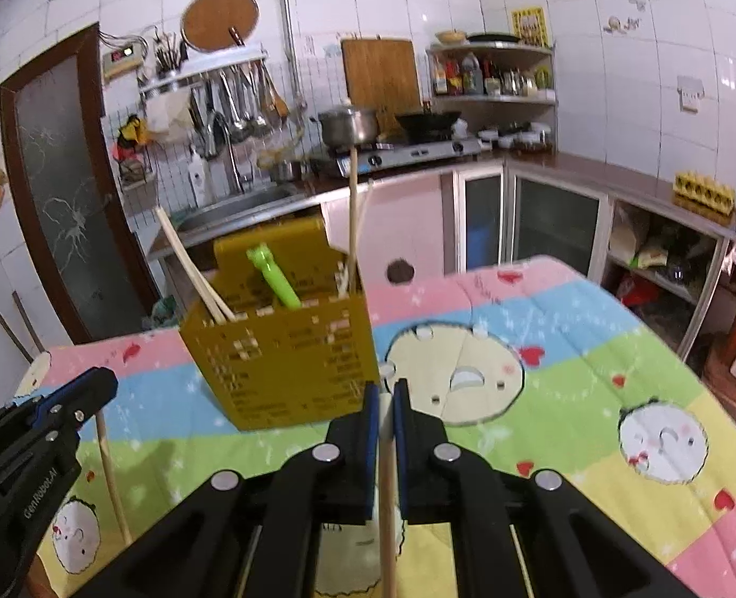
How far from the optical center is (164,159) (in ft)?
3.902

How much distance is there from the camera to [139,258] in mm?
1315

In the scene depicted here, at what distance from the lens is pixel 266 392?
0.267 m

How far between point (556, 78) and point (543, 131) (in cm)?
37.2

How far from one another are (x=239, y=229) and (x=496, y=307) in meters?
0.907

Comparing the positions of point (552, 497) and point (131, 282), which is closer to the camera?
point (552, 497)

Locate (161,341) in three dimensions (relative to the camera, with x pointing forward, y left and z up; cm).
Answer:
(41.9, 30.9, -6.2)

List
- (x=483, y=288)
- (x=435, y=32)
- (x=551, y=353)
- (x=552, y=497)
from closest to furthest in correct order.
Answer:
(x=552, y=497) < (x=551, y=353) < (x=483, y=288) < (x=435, y=32)

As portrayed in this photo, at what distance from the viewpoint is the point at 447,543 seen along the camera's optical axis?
0.578 ft

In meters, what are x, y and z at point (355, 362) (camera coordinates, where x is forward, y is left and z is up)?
(0.261, 0.010, -0.051)

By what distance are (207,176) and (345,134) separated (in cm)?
64.7

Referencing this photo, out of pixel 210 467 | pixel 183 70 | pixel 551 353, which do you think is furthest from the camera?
pixel 183 70

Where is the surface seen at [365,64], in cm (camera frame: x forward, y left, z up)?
(138.6, 2.7, 121.1)

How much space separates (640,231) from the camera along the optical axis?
3.265 ft

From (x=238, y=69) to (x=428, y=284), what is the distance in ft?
4.519

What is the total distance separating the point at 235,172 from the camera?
4.279ft

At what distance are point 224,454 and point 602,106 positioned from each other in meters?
2.008

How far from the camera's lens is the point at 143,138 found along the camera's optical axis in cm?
99.8

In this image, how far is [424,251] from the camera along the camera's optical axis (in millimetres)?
1449

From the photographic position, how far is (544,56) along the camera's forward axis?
1.288m

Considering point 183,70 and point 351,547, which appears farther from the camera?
point 183,70

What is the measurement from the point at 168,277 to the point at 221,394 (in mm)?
835
